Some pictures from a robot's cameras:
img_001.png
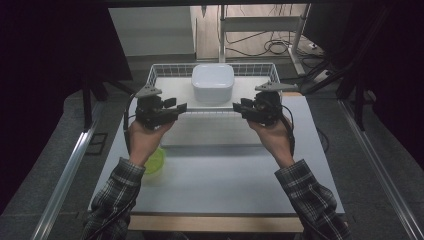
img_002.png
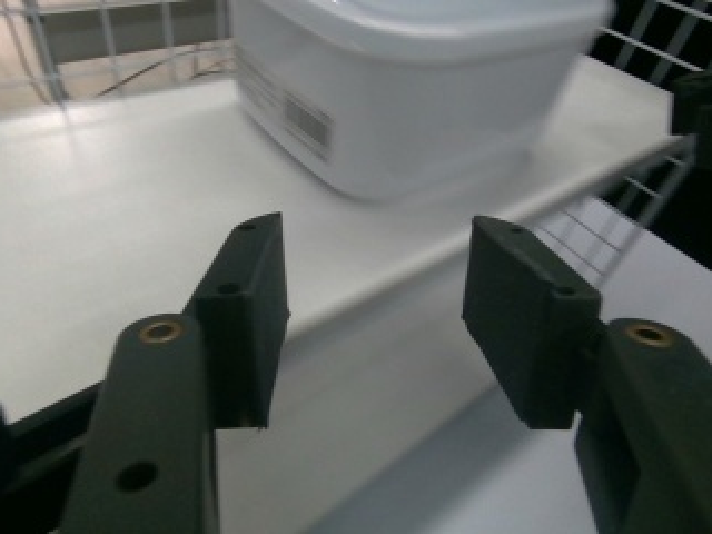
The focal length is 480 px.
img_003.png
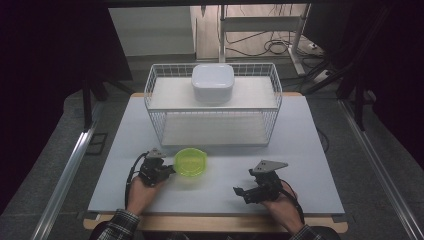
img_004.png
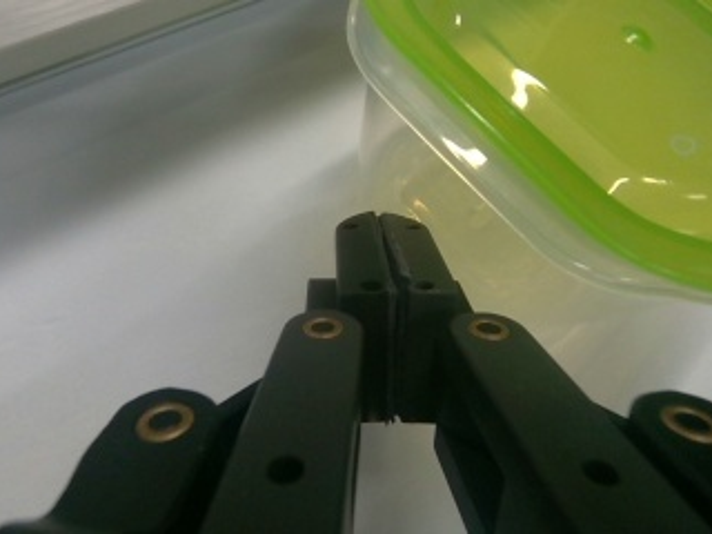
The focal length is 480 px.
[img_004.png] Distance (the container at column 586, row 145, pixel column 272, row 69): 0.11 metres
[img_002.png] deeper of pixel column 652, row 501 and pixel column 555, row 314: pixel column 555, row 314
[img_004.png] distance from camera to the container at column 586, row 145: 0.17 metres
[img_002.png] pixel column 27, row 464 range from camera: 0.06 metres
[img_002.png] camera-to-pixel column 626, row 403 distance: 0.07 metres
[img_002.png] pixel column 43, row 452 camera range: 0.06 metres
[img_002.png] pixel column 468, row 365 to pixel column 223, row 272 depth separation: 0.28 metres
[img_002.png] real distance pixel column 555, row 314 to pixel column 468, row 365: 0.29 metres
